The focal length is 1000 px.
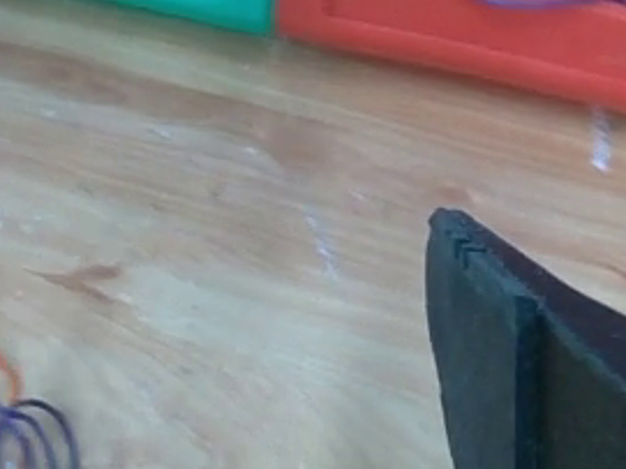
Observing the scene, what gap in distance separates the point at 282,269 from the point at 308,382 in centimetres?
3.4

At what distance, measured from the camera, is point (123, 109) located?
0.317m

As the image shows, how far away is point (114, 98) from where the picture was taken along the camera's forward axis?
319 millimetres

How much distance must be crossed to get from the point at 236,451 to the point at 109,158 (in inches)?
3.92

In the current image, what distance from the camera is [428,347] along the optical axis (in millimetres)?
281

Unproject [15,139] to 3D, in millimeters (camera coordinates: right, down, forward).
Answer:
(-97, -31, 316)

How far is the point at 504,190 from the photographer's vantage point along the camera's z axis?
29.6 centimetres

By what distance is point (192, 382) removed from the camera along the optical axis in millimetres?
283

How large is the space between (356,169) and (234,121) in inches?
1.67

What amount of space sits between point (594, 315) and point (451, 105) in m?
0.208

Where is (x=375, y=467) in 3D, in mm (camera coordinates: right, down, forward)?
(15, 60, 271)

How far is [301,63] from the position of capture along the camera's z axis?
12.53 inches

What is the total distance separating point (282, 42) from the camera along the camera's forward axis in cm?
32.2

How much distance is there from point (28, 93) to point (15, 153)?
22 mm

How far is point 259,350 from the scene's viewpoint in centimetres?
28.5

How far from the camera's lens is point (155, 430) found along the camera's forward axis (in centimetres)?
27.8

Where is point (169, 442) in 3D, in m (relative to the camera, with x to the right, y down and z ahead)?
(-0.040, 0.056, 0.277)
